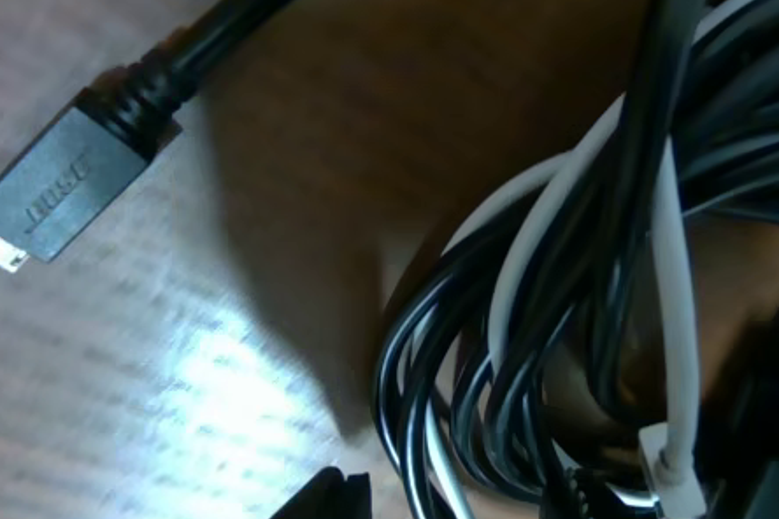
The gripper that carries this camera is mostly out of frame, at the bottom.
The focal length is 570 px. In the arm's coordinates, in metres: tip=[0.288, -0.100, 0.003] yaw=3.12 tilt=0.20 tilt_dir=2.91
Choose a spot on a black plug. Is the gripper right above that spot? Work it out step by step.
Black plug: pixel (99, 142)
Where the gripper would land: (446, 482)
Gap right in the image ~ -0.043 m
Gap up in the image ~ 0.058 m
Image right, in the arm's axes = (cos(yaw), sin(yaw)) = (cos(3.12), sin(3.12)) = (-1.000, 0.022)
Image up, in the arm's axes = (-sin(yaw), cos(yaw)) = (-0.022, -1.000)
Move = gap right * image right + gap up * image up = -0.043 * (-1.000, 0.022) + 0.058 * (-0.022, -1.000) = (0.042, -0.059) m
New position = tip + move = (0.288, -0.100) + (0.042, -0.059) = (0.330, -0.159) m
Length of the move = sqrt(0.042**2 + (-0.059)**2) = 0.072 m
Lined up (within 0.02 m)? 0.072 >= 0.02, so no
